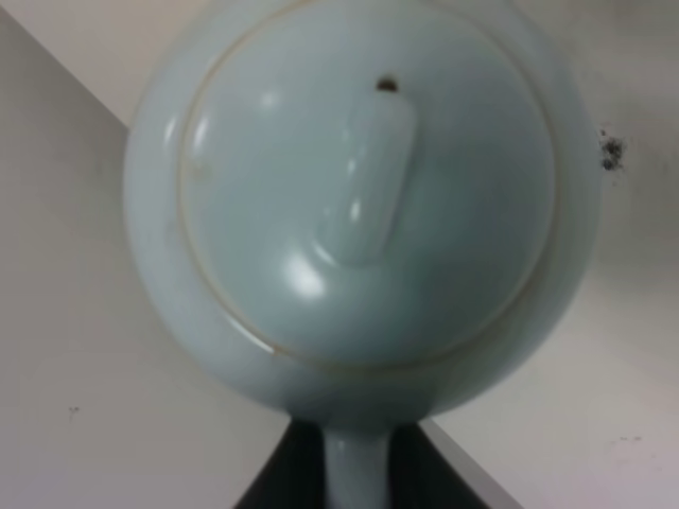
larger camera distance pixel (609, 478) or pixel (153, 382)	pixel (153, 382)
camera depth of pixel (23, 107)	367 mm
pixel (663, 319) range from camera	200 mm
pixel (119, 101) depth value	339 mm
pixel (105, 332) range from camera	341 mm
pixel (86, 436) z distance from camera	310 mm
